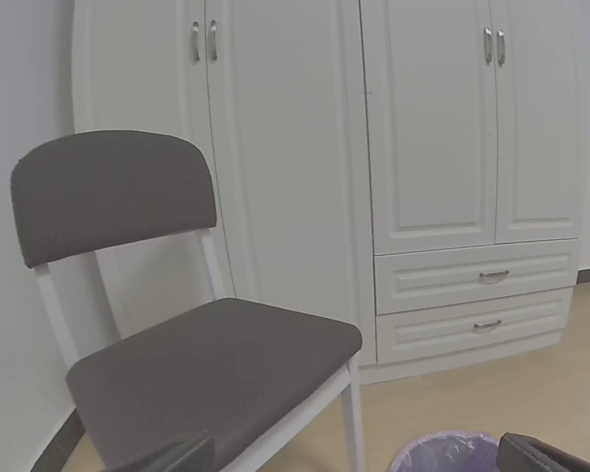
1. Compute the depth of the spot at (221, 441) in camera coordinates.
27.1 centimeters
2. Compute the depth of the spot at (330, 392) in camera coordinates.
42.9 centimeters
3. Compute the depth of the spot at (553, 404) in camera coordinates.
64.8 centimeters
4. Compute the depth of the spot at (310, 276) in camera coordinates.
87.4 centimeters
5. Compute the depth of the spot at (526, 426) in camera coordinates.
60.6 centimeters
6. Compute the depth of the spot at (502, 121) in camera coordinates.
79.1 centimeters
